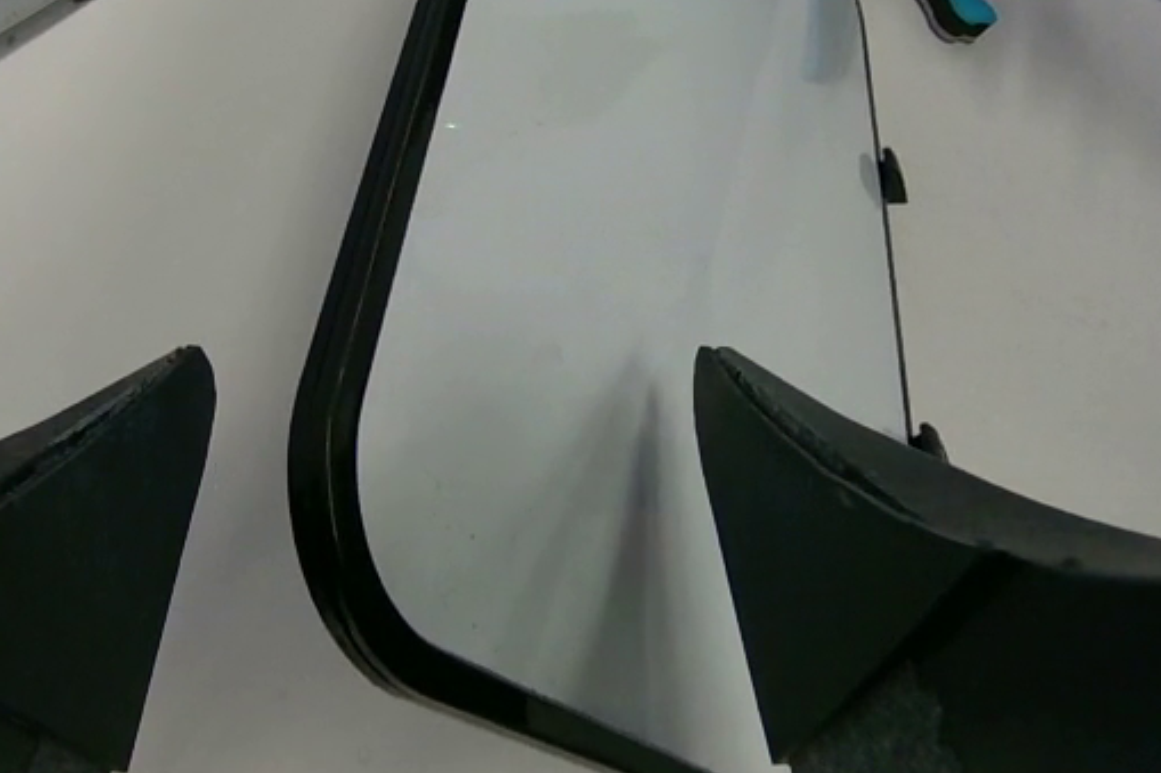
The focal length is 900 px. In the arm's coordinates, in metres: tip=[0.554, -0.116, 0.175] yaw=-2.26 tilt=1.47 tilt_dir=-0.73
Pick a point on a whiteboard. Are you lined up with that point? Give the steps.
Whiteboard: pixel (651, 167)
Spot straight below the gripper: (455, 371)
Offset right in the picture ≈ 0.041 m
Offset up in the picture ≈ 0.053 m
Picture right, in the arm's axes = (cos(yaw), sin(yaw)) = (cos(-2.26), sin(-2.26)) = (-0.636, -0.772)
Picture up, in the arm's axes = (-sin(yaw), cos(yaw)) = (0.772, -0.636)
Move = offset right × picture right + offset up × picture up = 0.041 × (-0.636, -0.772) + 0.053 × (0.772, -0.636) = (0.015, -0.065) m
New position = tip + move = (0.554, -0.116) + (0.015, -0.065) = (0.569, -0.181) m
Distance to move = √(0.015² + (-0.065)²) = 0.067 m
Lined up (within 0.02 m)? 0.067 ≥ 0.02, so no
